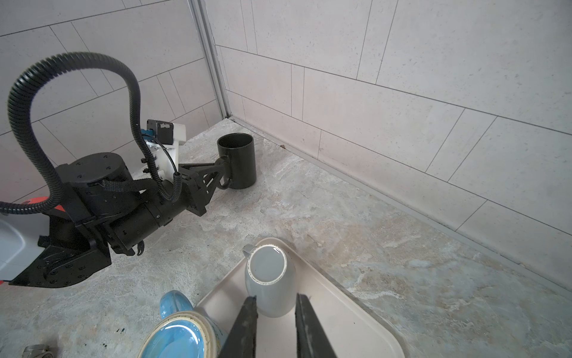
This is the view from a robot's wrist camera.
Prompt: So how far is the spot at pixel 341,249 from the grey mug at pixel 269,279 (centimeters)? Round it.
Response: 18 cm

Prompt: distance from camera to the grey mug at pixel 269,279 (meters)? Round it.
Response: 0.25 m

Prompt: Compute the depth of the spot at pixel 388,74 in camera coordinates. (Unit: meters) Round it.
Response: 0.34 m

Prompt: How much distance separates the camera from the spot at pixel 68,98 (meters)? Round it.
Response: 0.46 m

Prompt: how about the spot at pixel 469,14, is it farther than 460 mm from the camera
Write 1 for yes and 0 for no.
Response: 0

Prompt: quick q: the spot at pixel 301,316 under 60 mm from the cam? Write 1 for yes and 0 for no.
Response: 0

